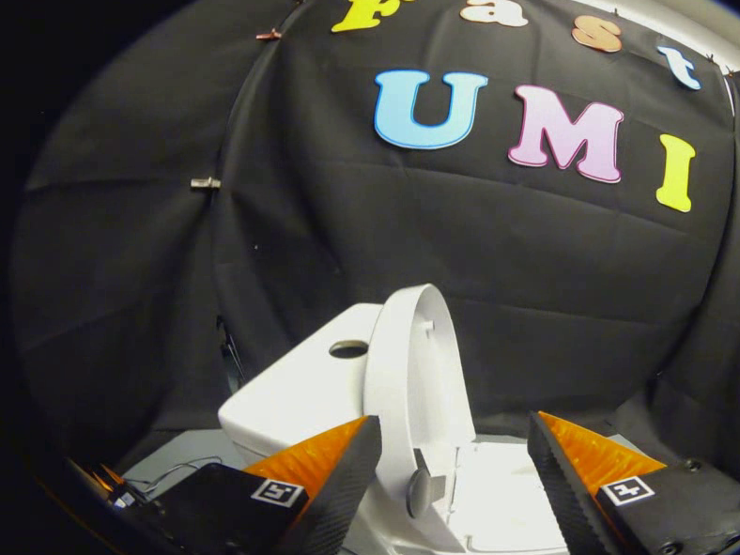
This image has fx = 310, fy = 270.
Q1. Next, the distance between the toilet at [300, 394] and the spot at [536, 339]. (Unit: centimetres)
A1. 76.7

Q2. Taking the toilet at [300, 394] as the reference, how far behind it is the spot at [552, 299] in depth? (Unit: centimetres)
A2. 48.0

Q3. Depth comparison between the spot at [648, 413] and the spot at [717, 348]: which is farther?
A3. spot at [648, 413]

